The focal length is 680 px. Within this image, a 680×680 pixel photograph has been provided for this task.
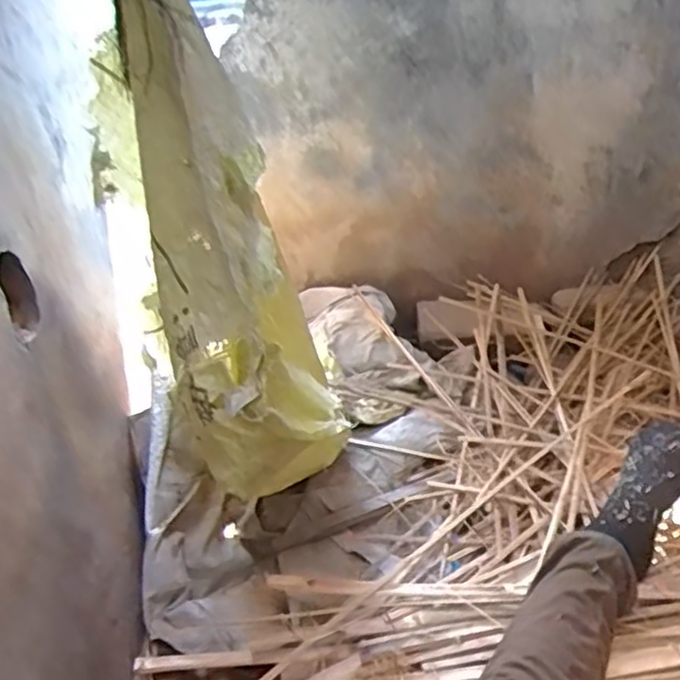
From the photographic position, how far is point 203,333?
2.488ft

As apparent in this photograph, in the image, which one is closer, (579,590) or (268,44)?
(579,590)

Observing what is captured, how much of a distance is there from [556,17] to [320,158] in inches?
20.73

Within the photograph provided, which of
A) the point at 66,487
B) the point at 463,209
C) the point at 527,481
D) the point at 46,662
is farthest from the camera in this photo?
the point at 463,209

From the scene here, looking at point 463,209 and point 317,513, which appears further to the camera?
point 463,209

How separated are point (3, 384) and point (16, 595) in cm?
20.7

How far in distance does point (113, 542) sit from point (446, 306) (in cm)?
79.6

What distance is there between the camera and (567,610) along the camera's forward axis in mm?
727

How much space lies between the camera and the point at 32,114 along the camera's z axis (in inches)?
33.66

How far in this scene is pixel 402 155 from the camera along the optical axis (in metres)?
1.43

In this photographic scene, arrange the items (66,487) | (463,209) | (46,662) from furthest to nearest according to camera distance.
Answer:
(463,209)
(66,487)
(46,662)

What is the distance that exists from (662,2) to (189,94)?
1.04 m

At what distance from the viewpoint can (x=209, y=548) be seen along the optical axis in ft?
3.36

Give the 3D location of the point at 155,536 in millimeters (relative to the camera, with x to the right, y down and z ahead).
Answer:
(-252, 271, 937)

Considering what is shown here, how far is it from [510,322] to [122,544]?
81.9 centimetres

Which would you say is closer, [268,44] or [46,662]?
[46,662]

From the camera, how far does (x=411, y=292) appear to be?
5.276ft

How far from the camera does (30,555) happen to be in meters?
0.71

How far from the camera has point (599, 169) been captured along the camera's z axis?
1441 mm

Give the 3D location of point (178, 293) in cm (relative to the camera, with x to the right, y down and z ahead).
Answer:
(-17.7, -5.1, 76.6)

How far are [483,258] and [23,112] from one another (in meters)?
1.01

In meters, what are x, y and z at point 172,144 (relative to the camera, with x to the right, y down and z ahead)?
(-0.172, -0.203, 0.730)

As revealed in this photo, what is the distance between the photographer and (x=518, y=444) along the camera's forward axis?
1.11 m
